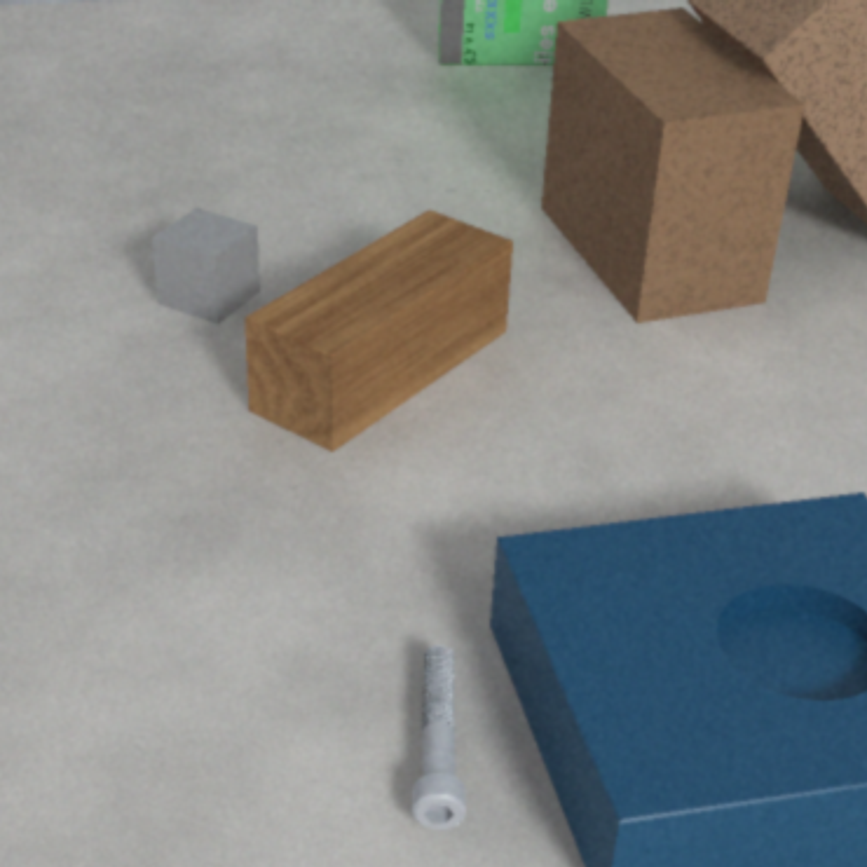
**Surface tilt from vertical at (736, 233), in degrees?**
Approximately 0°.

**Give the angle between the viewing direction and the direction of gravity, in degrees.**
Approximately 55°.

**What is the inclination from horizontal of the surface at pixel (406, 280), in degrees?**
Approximately 0°.

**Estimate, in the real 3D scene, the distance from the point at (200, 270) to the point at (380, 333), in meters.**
Approximately 0.088 m.

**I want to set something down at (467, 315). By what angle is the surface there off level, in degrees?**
Approximately 90°.

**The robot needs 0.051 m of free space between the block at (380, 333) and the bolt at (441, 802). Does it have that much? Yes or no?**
Yes.

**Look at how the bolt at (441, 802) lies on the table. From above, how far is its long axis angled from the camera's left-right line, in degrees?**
Approximately 90°.

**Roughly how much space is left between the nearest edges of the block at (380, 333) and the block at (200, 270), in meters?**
Approximately 0.045 m.

